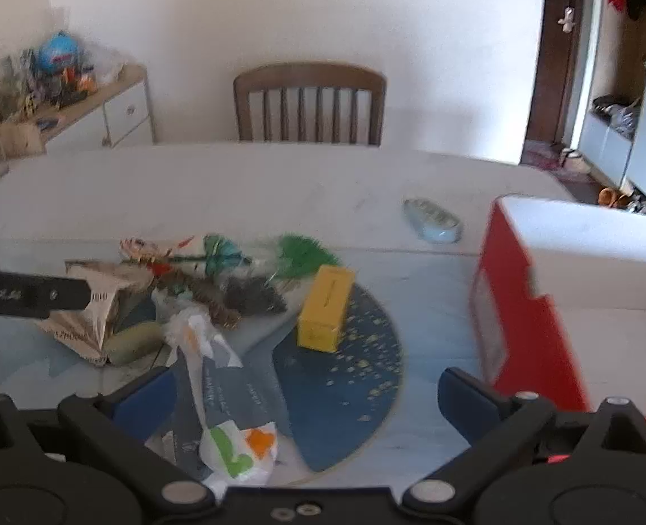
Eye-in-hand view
Input: Which of the desk located at (x=234, y=187) and the white wrapper located at (x=217, y=385) is at the front, depth-wise? Reply in plain English.
Output: The white wrapper is the nearer one.
Input: Tell me the distance between the camera and the point at (x=412, y=412). No need to be exact. Reply in plain English.
Output: Approximately 29 centimeters.
Input: Identify the one closer to the camera: the point at (x=523, y=120) or the point at (x=599, y=91). Reply in plain English.
Output: The point at (x=523, y=120) is closer to the camera.
